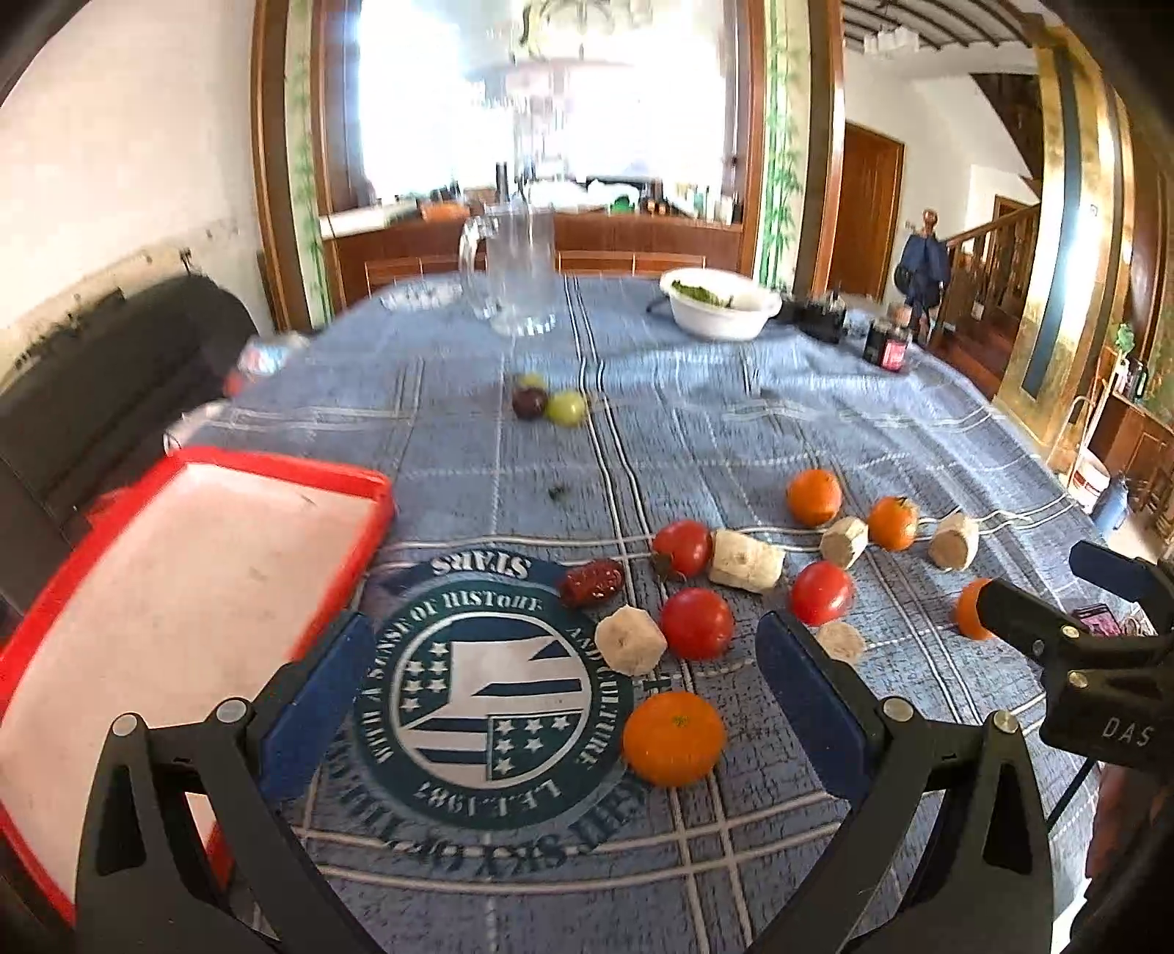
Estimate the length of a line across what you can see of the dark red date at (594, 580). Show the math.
Real span ≈ 3.1 cm
Edge pixels: (560, 595), (622, 570)
Span in the image = √((622 − 560)² + (595 − 570)²) = 67 px
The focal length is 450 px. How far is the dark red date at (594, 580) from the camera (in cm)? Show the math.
Depth = focal length × real span ÷ span in the image = 450 × 3.1 ÷ 67 = 20.8 cm
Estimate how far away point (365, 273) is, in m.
1.156
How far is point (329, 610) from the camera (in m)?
0.165
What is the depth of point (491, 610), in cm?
20.2
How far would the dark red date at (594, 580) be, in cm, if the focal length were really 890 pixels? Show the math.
Depth = focal length × real span ÷ span in the image = 890 × 3.1 ÷ 67 = 41.2 cm
